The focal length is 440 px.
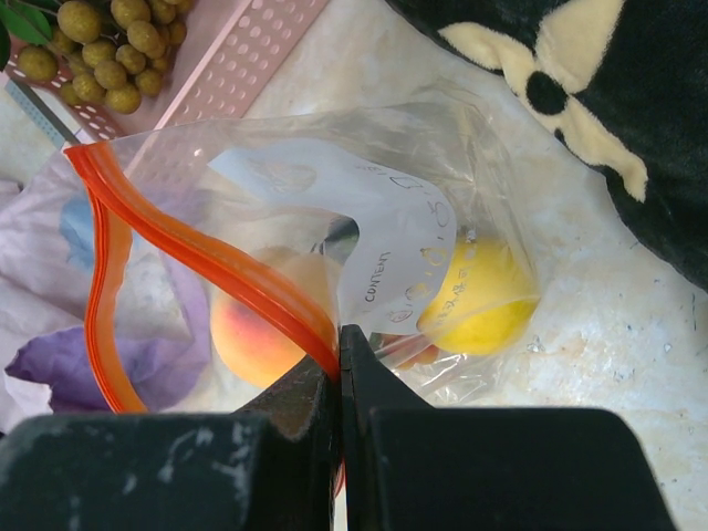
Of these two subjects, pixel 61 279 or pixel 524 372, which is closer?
pixel 524 372

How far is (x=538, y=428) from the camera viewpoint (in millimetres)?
33

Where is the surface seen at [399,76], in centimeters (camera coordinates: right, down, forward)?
(3.6, -14.8, 33.2)

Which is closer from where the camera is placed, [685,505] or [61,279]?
[685,505]

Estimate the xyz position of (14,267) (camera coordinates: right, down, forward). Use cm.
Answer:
(-31.1, -0.2, 39.4)

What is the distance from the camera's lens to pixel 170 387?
0.39 m

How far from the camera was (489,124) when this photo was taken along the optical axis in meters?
0.31

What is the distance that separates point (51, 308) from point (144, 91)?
212mm

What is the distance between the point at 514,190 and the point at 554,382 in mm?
140

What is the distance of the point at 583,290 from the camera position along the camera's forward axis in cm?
30.1

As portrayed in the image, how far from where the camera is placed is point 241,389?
389mm

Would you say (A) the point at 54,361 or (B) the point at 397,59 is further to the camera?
(A) the point at 54,361

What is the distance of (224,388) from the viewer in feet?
1.29

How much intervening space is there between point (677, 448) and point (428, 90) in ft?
1.00

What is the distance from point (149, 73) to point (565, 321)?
0.38 m

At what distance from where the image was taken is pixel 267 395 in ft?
0.28

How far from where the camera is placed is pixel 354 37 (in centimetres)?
34.2
